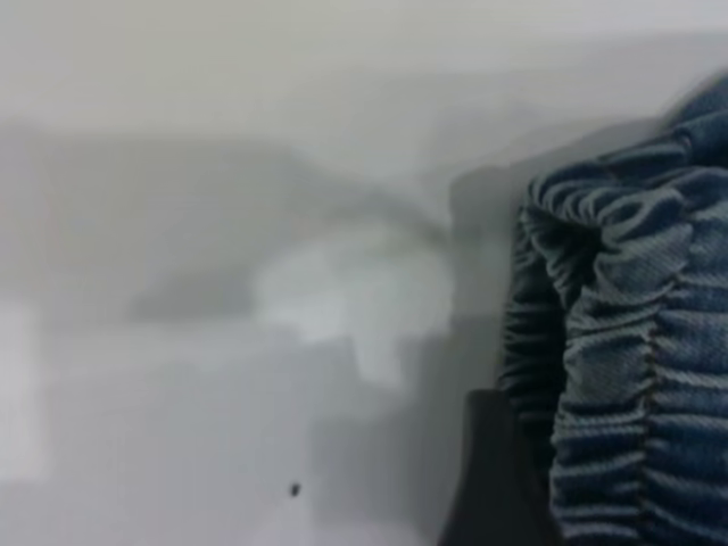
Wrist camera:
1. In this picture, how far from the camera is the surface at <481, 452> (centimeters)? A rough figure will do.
Approx. 10 centimeters.
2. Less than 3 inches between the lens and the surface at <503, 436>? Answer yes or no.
No.
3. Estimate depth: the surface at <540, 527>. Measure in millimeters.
Approx. 83 millimeters.
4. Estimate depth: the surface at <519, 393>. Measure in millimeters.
Approx. 164 millimeters.
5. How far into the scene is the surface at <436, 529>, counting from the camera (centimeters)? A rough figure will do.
Approx. 16 centimeters.
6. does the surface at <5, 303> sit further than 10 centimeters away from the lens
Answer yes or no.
Yes.
